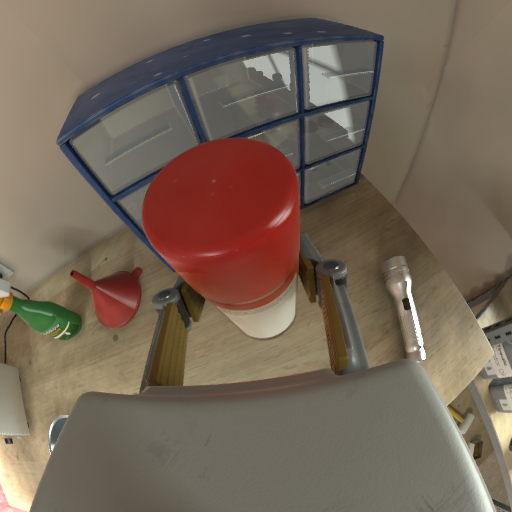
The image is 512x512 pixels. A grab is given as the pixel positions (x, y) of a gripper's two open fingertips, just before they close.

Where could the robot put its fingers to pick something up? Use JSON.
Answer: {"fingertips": [[80, 298], [97, 270]]}

